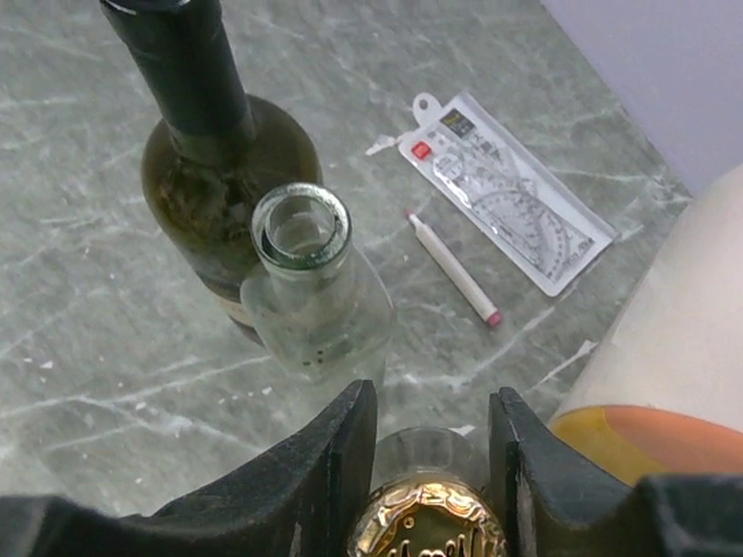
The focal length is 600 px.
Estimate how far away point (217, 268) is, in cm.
26.3
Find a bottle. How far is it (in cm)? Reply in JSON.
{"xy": [229, 150], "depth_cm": 21.9}
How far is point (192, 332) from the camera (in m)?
0.42
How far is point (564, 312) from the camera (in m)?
0.46
